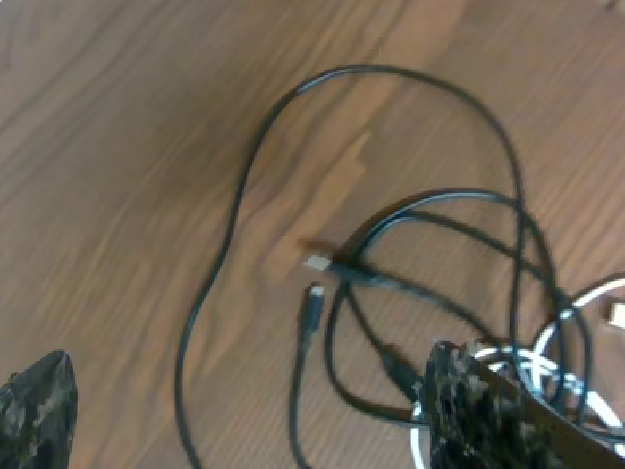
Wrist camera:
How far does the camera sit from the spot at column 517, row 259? About 0.324 m
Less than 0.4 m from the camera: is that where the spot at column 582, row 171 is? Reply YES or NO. YES
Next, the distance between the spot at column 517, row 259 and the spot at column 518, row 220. About 0.024 m
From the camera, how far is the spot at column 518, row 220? About 0.330 m
